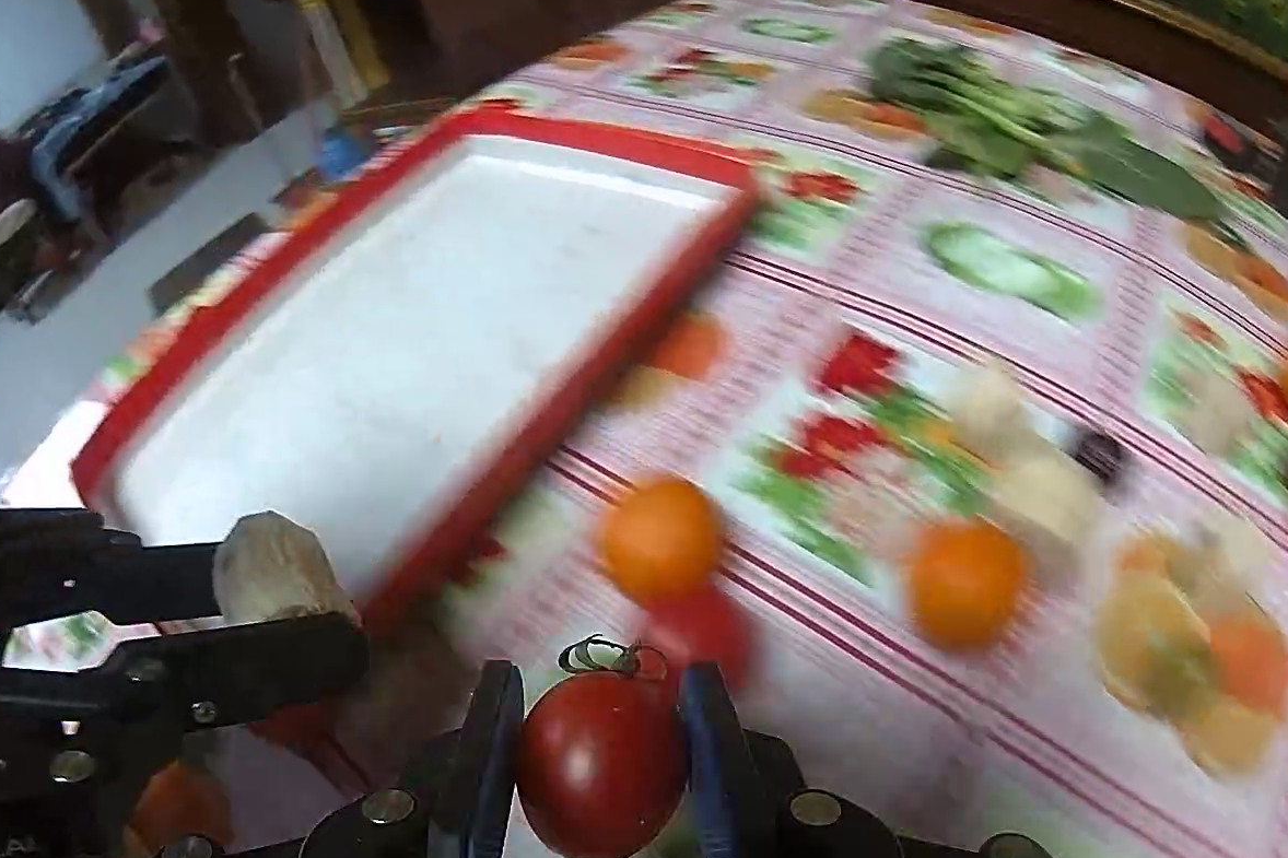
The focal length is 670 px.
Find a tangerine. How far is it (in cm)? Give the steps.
Location: (662, 535)
Endpoints: (614, 584), (708, 499)
Size in the image = √((708 − 614)² + (584 − 499)²) = 127 px
True size ≈ 3.3 cm
Depth = focal length × true size ÷ size in the image = 670 × 3.3 ÷ 127 = 17.4 cm
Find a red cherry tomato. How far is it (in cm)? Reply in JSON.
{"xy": [600, 762], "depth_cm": 9.7}
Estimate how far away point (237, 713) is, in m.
0.106
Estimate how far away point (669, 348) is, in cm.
24.6
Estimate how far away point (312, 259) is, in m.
0.318
